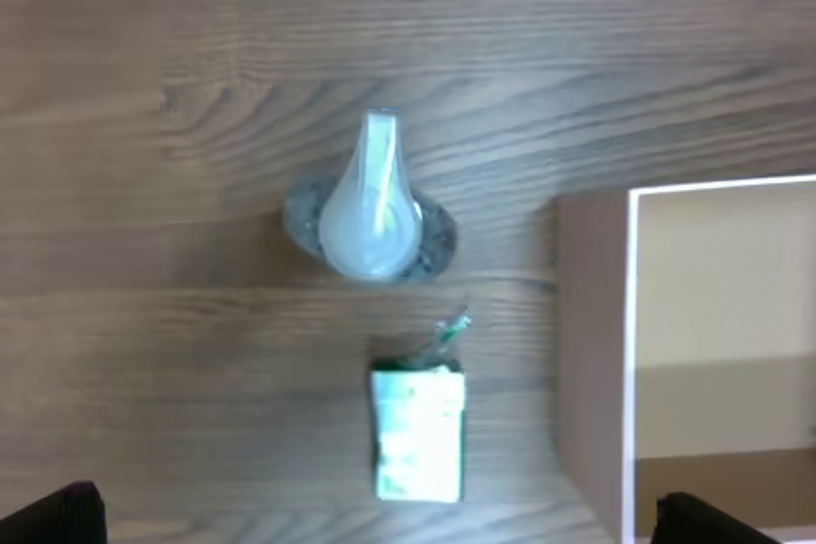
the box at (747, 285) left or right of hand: Right.
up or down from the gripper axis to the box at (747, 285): Down.
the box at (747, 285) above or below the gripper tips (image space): Above.
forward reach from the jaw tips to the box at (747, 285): 27 cm.
